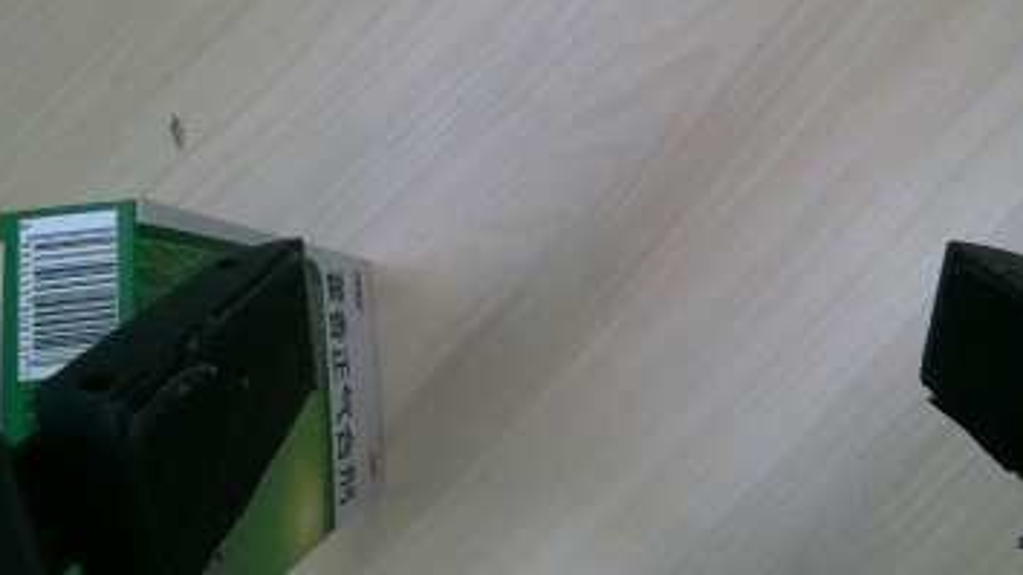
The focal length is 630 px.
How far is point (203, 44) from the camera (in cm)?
28.1
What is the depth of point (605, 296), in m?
0.255
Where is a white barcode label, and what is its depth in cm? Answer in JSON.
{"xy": [67, 244], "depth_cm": 12.1}
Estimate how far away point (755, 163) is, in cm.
25.7
